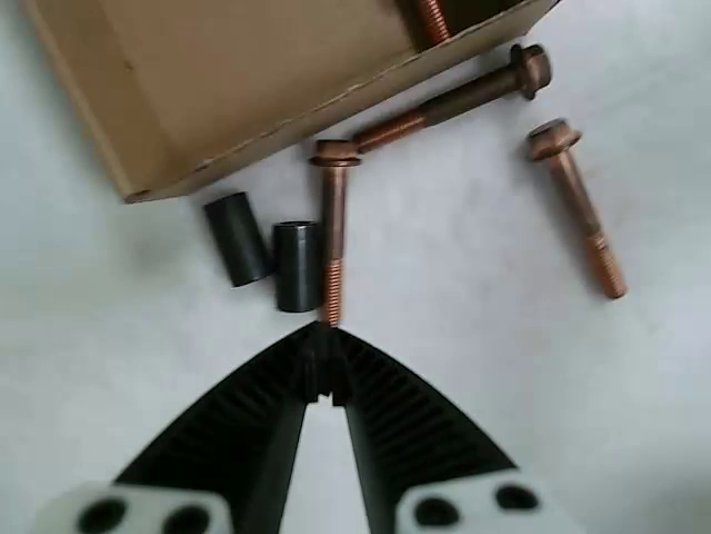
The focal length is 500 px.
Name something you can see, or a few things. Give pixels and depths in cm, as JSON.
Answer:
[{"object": "cardboard box", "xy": [257, 67], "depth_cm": 20.1}, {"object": "copper bolt", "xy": [334, 228], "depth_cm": 20.2}]

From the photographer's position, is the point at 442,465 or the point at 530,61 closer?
the point at 442,465

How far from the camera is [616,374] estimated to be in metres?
0.22

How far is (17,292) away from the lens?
21.6cm

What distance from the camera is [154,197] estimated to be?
0.555ft

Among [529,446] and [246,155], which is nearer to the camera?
[246,155]

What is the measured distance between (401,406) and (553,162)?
0.14 meters

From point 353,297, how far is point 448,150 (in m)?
0.07

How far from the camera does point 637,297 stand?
0.697ft

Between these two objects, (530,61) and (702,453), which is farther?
(702,453)

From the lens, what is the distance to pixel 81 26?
0.580 feet

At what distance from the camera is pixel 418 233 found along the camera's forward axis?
0.21 metres

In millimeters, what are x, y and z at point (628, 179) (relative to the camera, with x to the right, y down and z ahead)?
(111, -35, 205)

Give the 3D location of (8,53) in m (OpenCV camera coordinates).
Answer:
(-0.142, -0.087, 0.204)

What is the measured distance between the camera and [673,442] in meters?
0.22

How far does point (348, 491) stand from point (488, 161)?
0.514 ft

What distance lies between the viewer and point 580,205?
197 millimetres

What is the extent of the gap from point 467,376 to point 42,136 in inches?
8.08
